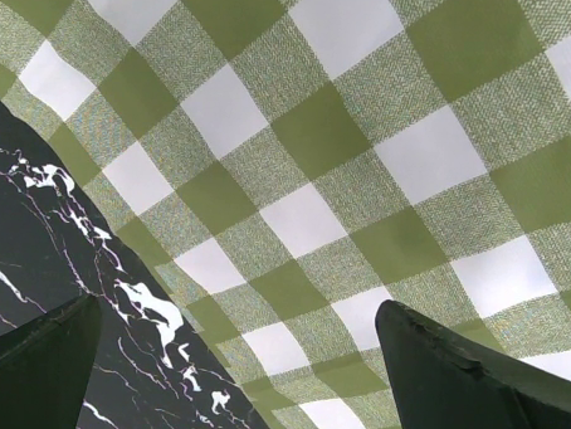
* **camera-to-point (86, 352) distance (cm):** 13.1
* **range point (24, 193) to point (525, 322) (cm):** 22.1
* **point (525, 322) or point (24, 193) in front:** point (525, 322)
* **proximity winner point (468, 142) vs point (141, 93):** point (468, 142)
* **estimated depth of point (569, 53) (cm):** 12.8
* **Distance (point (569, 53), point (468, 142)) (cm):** 3.2
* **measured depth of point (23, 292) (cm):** 27.2
